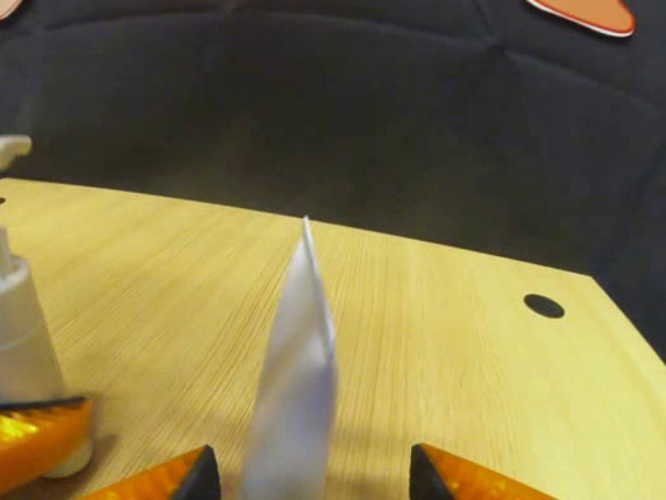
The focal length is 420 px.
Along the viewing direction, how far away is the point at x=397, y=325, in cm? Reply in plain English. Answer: The point at x=397, y=325 lies at roughly 36.8 centimeters from the camera.
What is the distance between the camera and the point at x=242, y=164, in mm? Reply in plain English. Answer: The range from the camera to the point at x=242, y=164 is 533 millimeters.
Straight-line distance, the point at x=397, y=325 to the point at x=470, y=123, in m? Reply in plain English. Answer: The real-world distance between the point at x=397, y=325 and the point at x=470, y=123 is approximately 0.282 meters.
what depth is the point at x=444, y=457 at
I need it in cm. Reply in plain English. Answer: The range from the camera to the point at x=444, y=457 is 12.8 centimeters.
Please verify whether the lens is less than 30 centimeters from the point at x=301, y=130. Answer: No.
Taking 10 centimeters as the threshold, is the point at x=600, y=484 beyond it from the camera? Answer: Yes.
